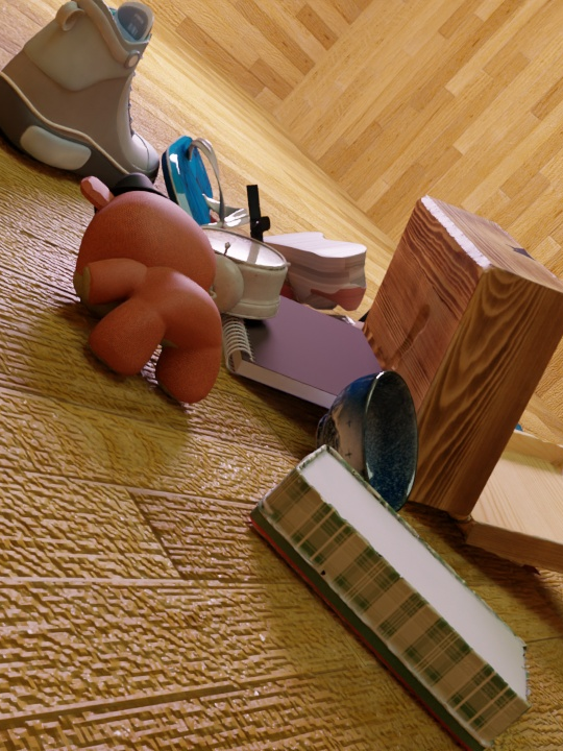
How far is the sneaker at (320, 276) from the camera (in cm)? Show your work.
Edges: (273, 247), (366, 248)
Real span across the view ~ 12.0 cm
Span in the image = sqrt((366 - 273)**2 + (248 - 247)**2) = 93 px
Focal length ~ 960 px
Depth = focal length * real span / span in the image = 960 * 12.0 / 93 = 123.9 cm
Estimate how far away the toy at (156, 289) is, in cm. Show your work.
Edges: (153, 189), (165, 391)
Real span across the view ~ 13.9 cm
Span in the image = sqrt((165 - 153)**2 + (391 - 189)**2) = 202 px
Depth = focal length * real span / span in the image = 960 * 13.9 / 202 = 66.1 cm
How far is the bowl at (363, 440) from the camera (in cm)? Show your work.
Edges: (393, 371), (393, 509)
Real span across the view ~ 11.2 cm
Span in the image = 509 - 371 = 138 px
Depth = focal length * real span / span in the image = 960 * 11.2 / 138 = 77.9 cm
